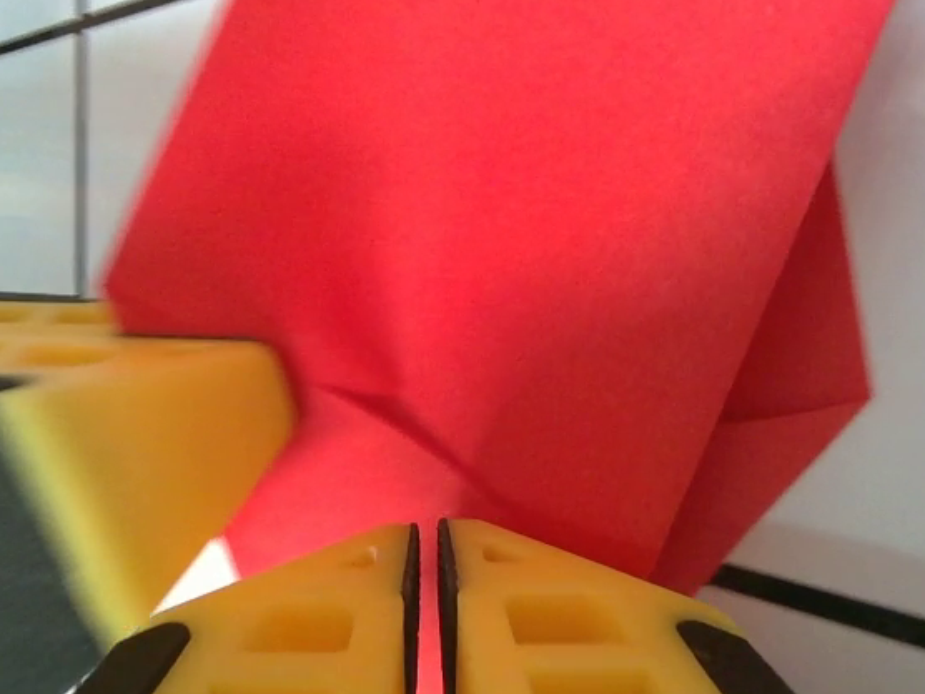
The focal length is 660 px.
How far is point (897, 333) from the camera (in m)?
0.08
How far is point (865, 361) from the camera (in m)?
0.08
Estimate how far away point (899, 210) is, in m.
0.08
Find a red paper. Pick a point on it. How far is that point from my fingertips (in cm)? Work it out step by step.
Where the fingertips would meet: pixel (430, 555), depth ≈ 9.3 cm
Red paper: pixel (491, 163), depth ≈ 9.3 cm
Ahead = object depth − fingertip depth = 9.3 − 9.3 = 0.0 cm
Right of the fingertips ≈ 0.9 cm
Down from the fingertips ≈ -5.6 cm
Straight-line distance = √(ahead² + right² + down²) = √(0.0² + 0.9² + (-5.6)²) = 5.7 cm
